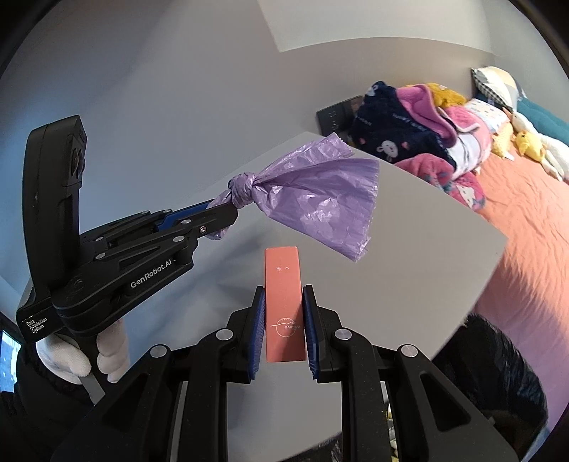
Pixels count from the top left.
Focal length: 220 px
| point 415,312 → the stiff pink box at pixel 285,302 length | 16.0 centimeters |
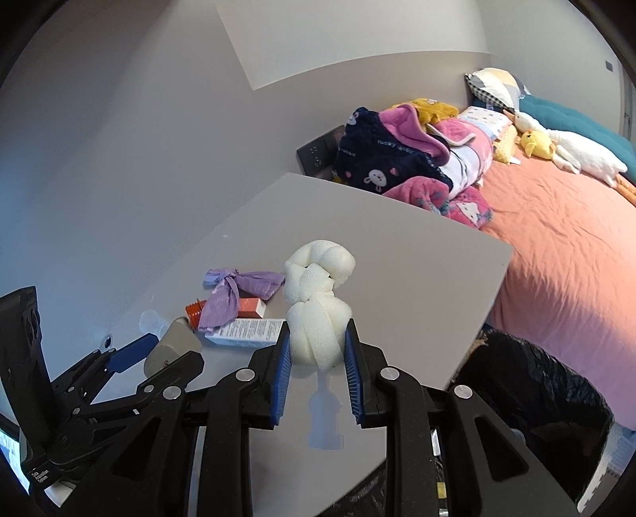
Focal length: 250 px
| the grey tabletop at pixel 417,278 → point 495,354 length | 18.4 centimeters |
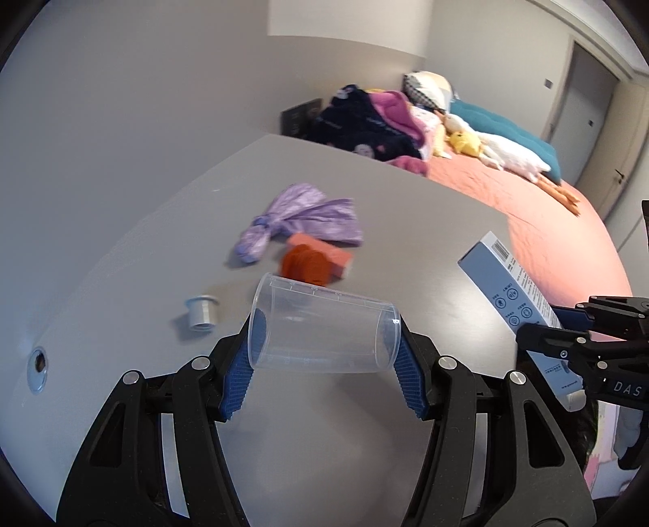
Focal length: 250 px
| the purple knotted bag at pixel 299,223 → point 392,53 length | 125.1 centimeters |
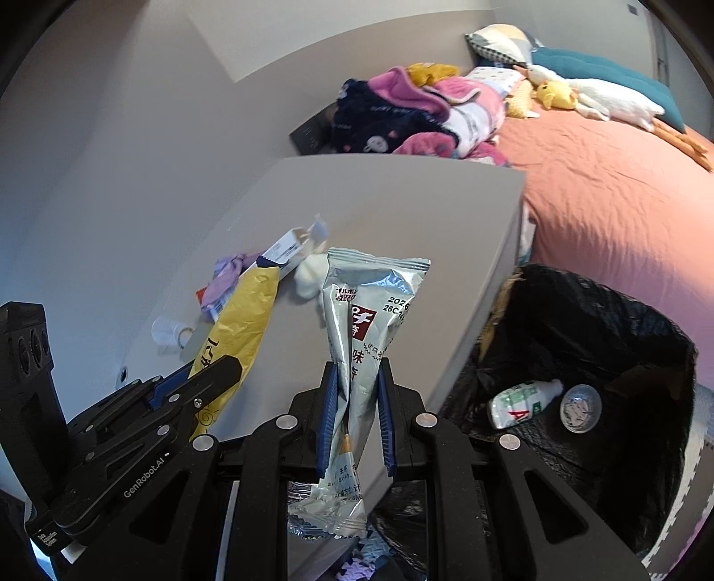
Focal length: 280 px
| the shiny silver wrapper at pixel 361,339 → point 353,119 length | 57.5 centimeters |
